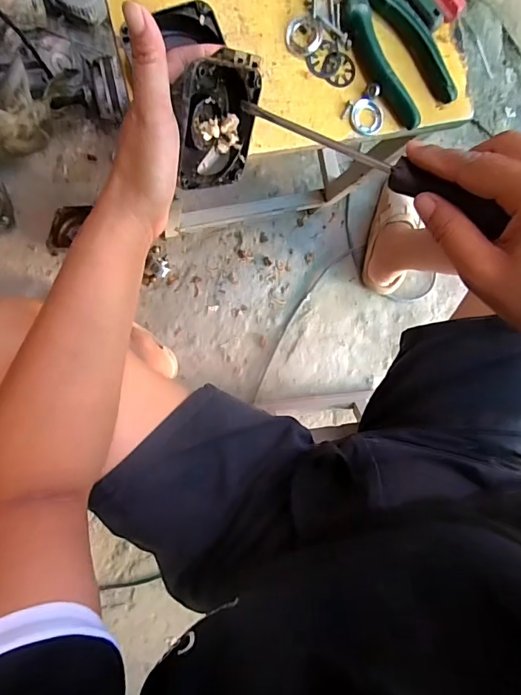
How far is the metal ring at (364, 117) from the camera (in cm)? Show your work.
Edges: (366, 97), (366, 137)
Physical size ~ 3.8 cm
Size in the image = 137 - 97 = 40 px
Focal length ~ 440 px
Distance = focal length * physical size / size in the image = 440 * 3.8 / 40 = 41.8 cm
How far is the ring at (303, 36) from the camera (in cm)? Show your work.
Edges: (304, 15), (303, 58)
Physical size ~ 3.9 cm
Size in the image = sqrt((304 - 303)**2 + (58 - 15)**2) = 43 px
Distance = focal length * physical size / size in the image = 440 * 3.9 / 43 = 39.9 cm
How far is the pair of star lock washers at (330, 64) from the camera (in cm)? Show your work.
Edges: (316, 50), (349, 85)
Physical size ~ 4.5 cm
Size in the image = sqrt((349 - 316)**2 + (85 - 50)**2) = 48 px
Distance = focal length * physical size / size in the image = 440 * 4.5 / 48 = 41.2 cm
